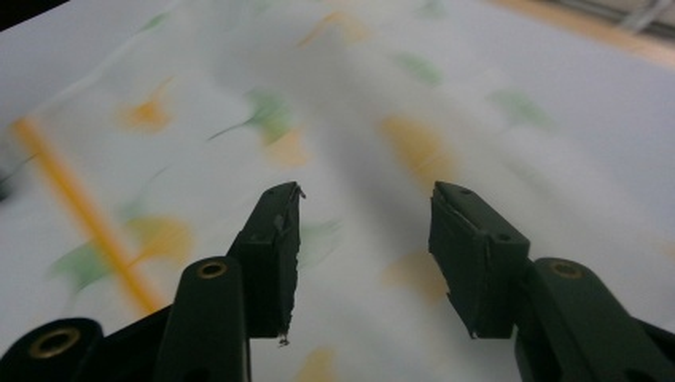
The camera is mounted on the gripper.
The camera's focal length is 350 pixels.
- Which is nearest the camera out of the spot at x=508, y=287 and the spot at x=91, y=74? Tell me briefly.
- The spot at x=508, y=287, it seems.
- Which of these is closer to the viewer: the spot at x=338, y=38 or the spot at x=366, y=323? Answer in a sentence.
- It looks like the spot at x=366, y=323 is nearer.
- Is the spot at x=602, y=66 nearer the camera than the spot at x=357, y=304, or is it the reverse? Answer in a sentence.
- Pretty sure it's the spot at x=357, y=304.
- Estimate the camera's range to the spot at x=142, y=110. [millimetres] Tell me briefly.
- Somewhere near 282 millimetres.
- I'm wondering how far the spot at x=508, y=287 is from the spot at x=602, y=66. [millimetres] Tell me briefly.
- About 285 millimetres apart.
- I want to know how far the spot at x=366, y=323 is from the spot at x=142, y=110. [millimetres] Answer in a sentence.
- It's about 243 millimetres.
